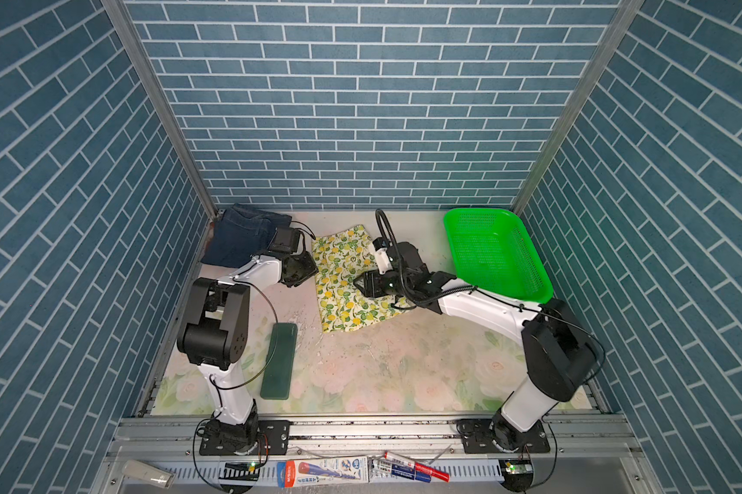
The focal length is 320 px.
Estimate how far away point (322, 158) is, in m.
1.105
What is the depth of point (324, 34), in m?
0.807
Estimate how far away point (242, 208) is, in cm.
114.0
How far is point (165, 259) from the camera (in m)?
0.969
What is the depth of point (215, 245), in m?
1.090
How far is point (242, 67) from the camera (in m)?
0.871
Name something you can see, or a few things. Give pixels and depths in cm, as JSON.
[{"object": "dark green rectangular board", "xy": [277, 383], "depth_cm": 81.6}, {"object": "red plaid skirt", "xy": [212, 224], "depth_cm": 112.0}, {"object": "aluminium front rail frame", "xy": [324, 456], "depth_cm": 73.1}]
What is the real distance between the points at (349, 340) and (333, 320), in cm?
7.5
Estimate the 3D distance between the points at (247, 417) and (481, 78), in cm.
102.9
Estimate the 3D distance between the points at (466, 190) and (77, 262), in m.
1.165
